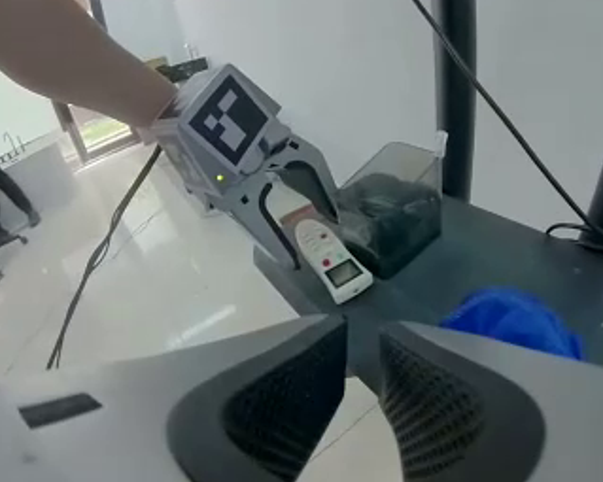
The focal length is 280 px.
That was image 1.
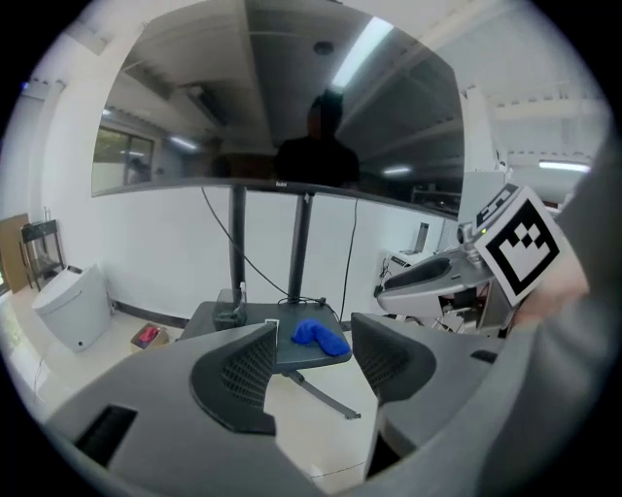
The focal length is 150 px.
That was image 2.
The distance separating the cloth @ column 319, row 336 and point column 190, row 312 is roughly 101 cm.
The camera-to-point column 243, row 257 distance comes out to 44 cm.
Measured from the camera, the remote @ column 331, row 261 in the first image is 30 cm away.
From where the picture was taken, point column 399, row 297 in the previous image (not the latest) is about 27 cm away.
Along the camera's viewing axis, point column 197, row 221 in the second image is 68 cm out.
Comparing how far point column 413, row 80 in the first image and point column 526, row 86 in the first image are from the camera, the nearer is point column 526, row 86 in the first image.
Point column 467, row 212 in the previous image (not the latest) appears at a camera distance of 31 cm.
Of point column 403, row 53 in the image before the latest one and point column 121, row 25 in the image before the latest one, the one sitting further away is point column 121, row 25 in the image before the latest one.
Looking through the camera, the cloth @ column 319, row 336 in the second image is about 36 cm away.
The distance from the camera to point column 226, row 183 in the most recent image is 25 cm.
